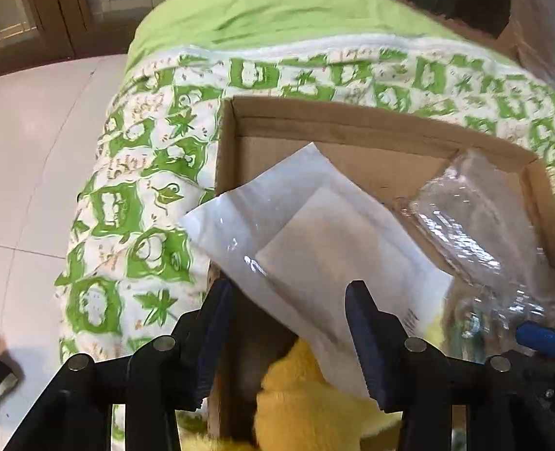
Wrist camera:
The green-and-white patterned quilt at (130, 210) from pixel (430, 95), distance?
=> 0.296m
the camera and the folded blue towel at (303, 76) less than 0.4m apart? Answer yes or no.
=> I can't answer that: there isn't a folded blue towel in the photo.
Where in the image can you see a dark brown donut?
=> The camera can't see the dark brown donut from here.
